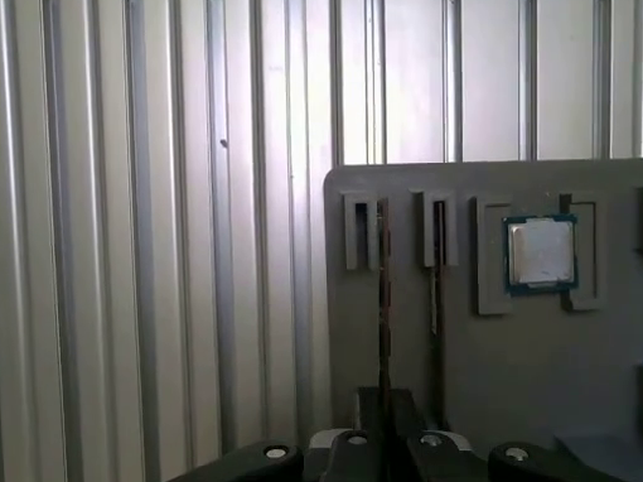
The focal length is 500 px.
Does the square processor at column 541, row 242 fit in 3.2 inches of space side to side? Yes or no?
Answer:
Yes.
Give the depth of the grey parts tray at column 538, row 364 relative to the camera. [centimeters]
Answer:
25.5 centimeters.
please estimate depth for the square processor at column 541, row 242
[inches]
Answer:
9.4 inches.
